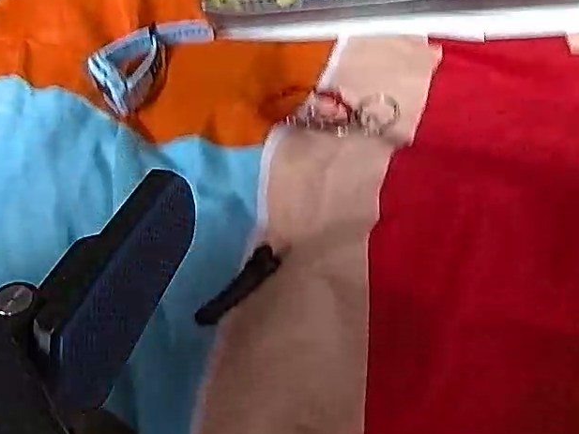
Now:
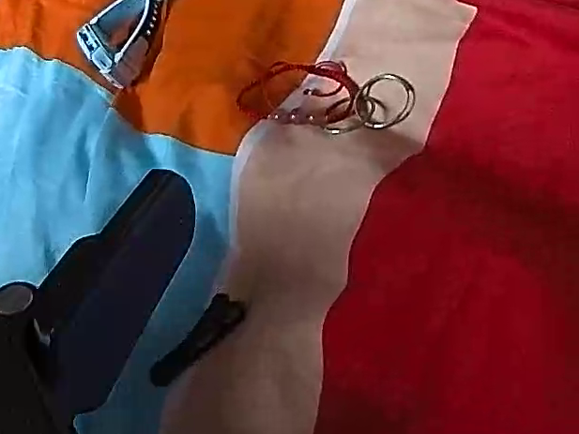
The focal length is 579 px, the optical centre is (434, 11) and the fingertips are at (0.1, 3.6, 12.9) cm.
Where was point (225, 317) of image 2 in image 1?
[264, 265]
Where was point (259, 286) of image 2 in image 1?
[293, 238]
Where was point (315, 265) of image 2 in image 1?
[348, 212]
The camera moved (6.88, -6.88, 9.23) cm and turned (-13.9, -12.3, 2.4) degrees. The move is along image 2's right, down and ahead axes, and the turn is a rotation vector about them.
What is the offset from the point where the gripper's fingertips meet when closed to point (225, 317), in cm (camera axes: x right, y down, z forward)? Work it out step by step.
In image 1: (264, 265)
Lens distortion: too large to triangulate
Depth: about 20.9 cm
Right of the camera: about -8.9 cm
Down from the camera: about 13.0 cm
Offset = (right, down, depth) - fingertips = (-8.9, 13.0, 20.9) - (0.1, 3.6, 12.9) = (-9.0, 9.4, 8.0) cm
Would closing now pinch that exact spot? no
